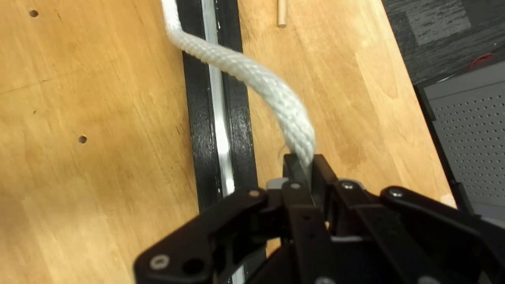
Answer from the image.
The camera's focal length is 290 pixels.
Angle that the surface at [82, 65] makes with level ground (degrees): 0
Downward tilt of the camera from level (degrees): 80
